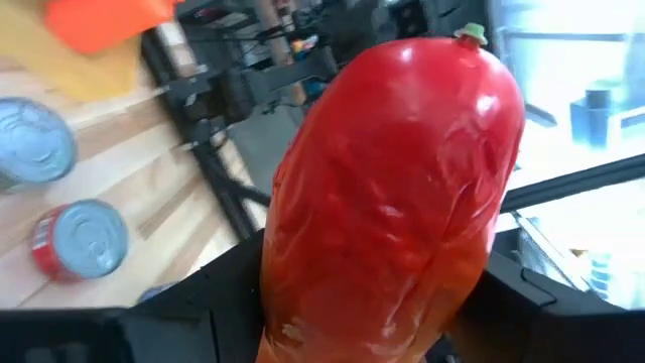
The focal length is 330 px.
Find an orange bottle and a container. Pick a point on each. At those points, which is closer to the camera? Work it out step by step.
Orange bottle: at (93, 24), depth ≈ 40.5 cm
Container: at (79, 248), depth ≈ 33.4 cm
Compare the depths: 33.4 < 40.5
Answer: container
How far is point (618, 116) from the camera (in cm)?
239.9
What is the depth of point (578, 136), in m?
2.712
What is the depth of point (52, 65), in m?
0.388
